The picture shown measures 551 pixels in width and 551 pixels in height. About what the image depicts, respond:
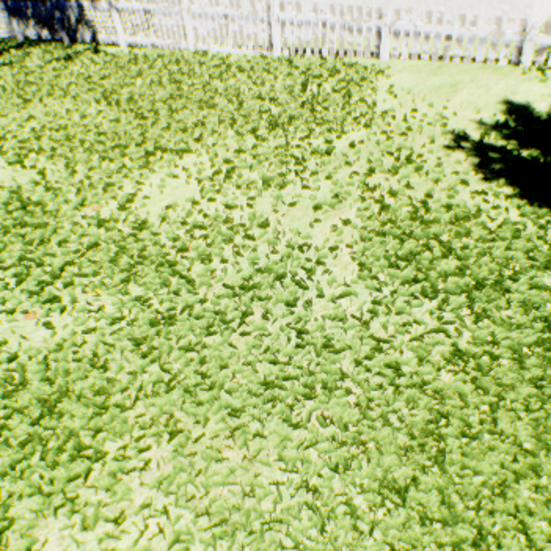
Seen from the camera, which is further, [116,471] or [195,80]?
[195,80]

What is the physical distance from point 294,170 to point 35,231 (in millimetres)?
3044

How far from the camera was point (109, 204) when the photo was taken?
6.12m

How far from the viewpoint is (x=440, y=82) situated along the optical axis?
27.8 ft

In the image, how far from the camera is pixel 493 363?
12.0ft

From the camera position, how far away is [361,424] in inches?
131

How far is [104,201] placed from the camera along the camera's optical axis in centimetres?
621

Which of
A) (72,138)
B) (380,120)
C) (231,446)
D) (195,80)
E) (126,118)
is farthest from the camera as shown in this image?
(195,80)

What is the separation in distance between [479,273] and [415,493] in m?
2.22

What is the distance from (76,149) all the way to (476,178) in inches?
223

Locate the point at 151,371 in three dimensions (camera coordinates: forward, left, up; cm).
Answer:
(384, 94, -74)

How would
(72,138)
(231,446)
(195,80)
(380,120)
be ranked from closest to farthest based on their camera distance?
(231,446), (380,120), (72,138), (195,80)

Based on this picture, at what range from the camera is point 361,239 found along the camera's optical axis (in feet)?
16.4

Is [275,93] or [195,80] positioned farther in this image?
[195,80]

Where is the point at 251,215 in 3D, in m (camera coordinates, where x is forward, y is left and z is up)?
(5.43, 0.24, 0.62)

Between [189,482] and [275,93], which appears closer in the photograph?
[189,482]

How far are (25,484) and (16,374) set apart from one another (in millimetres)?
1117

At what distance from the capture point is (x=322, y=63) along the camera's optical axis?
1027 cm

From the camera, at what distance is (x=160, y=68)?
11.5 meters

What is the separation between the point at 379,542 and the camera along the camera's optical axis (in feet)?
9.02

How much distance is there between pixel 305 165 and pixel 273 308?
273 cm

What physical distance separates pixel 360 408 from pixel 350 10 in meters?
8.96

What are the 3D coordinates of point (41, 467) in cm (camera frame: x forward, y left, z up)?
(328, 152, -126)
